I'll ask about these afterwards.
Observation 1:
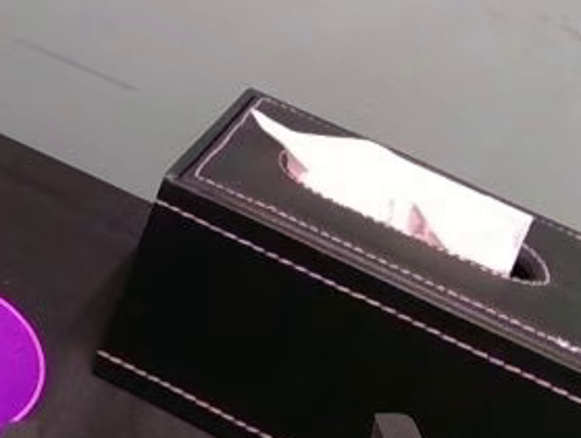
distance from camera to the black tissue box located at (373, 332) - 29 cm
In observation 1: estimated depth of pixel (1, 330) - 22 cm
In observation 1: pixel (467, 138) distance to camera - 68 cm
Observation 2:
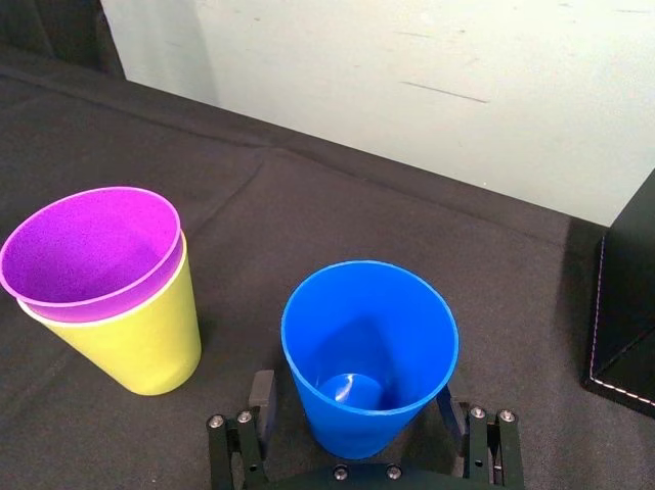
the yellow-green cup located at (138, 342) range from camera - 16 cm
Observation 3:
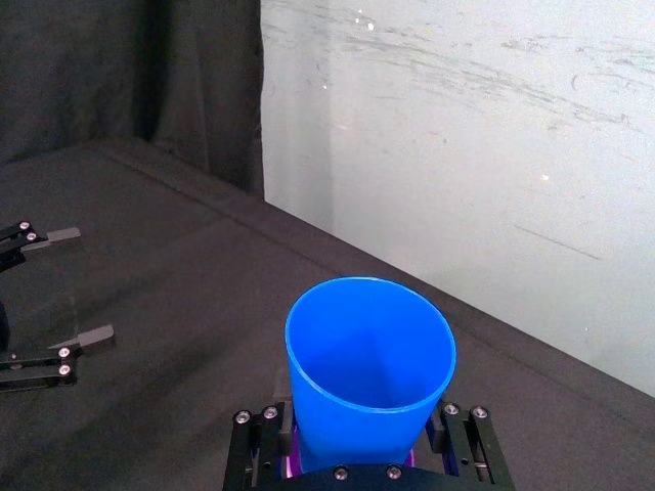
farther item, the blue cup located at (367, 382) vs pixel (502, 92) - pixel (502, 92)
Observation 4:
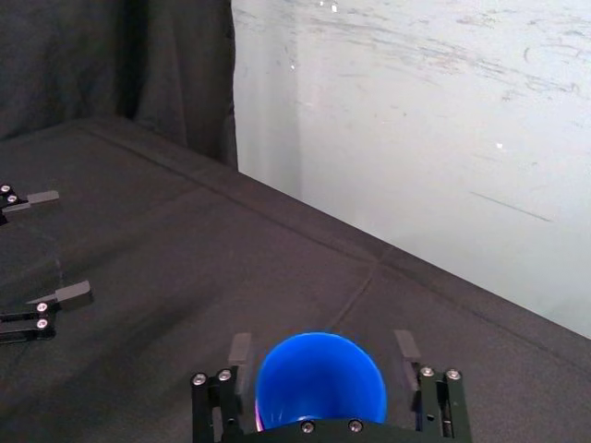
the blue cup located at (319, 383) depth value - 22 cm
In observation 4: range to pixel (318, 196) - 84 cm
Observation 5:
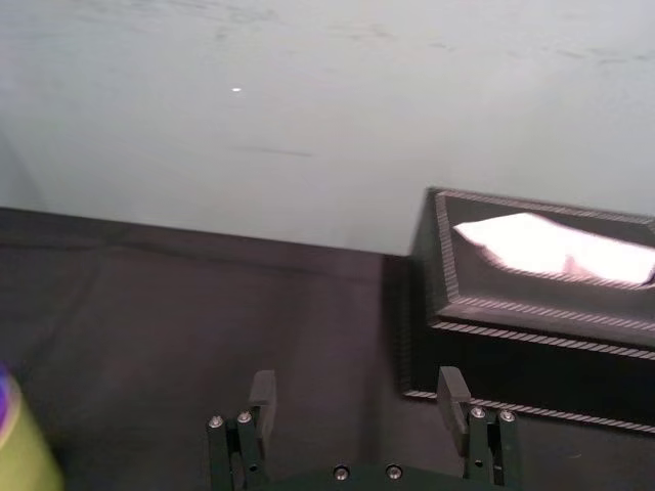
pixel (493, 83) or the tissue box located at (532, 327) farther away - pixel (493, 83)
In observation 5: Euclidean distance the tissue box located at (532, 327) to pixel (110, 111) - 64 cm
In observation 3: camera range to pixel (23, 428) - 29 cm
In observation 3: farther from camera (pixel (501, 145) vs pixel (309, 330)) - pixel (501, 145)
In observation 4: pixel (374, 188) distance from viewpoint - 73 cm
